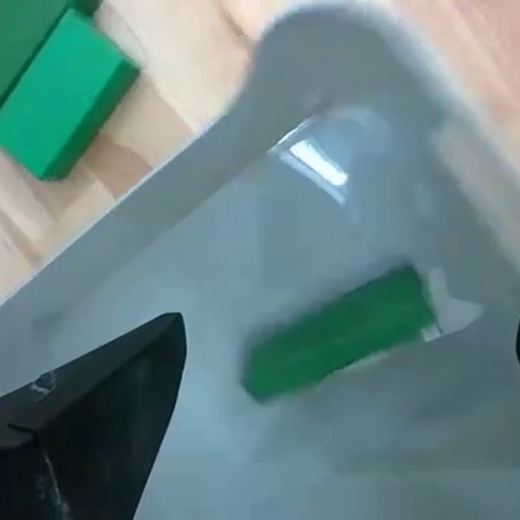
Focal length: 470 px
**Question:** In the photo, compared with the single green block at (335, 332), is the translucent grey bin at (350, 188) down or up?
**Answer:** up

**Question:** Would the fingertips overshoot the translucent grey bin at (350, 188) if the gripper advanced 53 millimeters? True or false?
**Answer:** false

